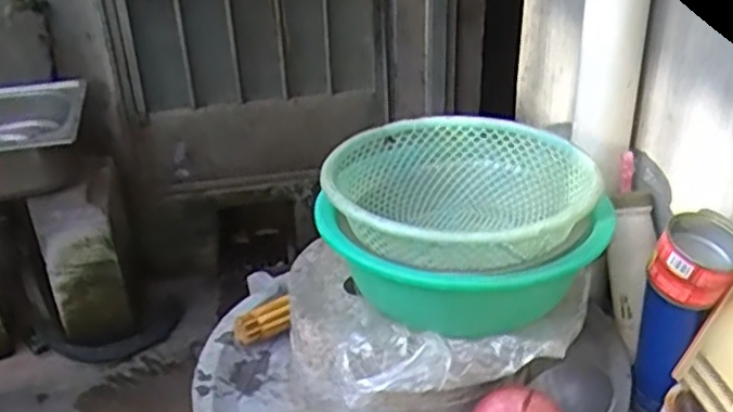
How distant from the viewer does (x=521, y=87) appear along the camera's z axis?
1.391 m

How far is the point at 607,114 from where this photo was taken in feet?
3.183

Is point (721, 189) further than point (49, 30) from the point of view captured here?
No

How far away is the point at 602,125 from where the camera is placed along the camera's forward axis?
0.980 m

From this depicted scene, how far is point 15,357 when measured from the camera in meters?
2.223

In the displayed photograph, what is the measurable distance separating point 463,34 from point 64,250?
4.327 ft

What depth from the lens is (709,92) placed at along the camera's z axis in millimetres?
866

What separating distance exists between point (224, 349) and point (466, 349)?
1.247 ft

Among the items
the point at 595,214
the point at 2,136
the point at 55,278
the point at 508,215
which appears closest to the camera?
the point at 595,214

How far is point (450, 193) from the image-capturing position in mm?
963

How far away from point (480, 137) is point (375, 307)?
256 millimetres

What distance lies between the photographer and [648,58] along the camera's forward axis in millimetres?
955

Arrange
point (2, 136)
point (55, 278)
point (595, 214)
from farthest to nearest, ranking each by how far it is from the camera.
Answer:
1. point (55, 278)
2. point (2, 136)
3. point (595, 214)

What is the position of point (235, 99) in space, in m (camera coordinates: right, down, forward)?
(-0.398, -0.325, 2.302)

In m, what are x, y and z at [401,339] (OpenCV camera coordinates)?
(0.038, 0.143, 0.810)

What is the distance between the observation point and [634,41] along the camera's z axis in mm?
937

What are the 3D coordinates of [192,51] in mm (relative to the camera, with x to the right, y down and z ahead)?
(-511, -453, 2219)

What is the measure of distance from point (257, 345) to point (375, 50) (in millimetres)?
1406

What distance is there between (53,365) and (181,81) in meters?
0.935

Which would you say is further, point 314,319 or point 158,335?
point 158,335

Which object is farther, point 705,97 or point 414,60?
point 414,60

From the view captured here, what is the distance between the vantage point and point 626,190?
99.9 cm

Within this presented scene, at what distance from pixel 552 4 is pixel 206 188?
151.9cm
